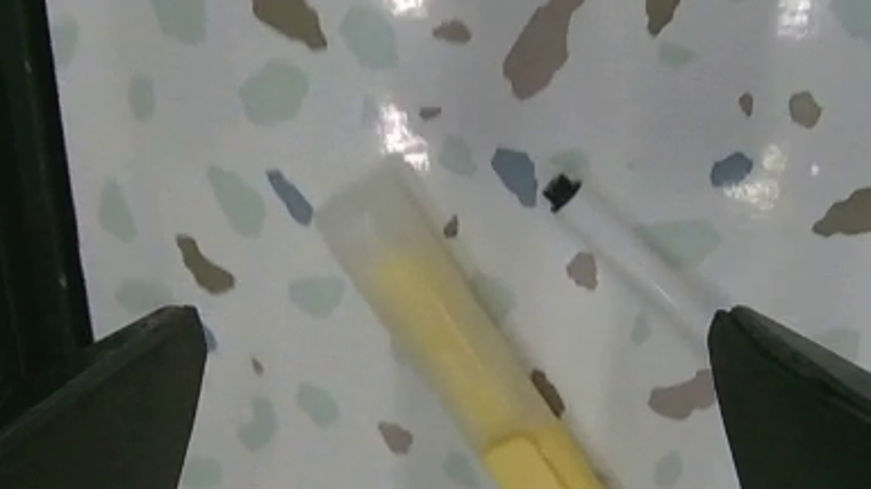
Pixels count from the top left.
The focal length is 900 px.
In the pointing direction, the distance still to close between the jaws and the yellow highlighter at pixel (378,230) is 6 cm.
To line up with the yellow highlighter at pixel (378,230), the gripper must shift left.
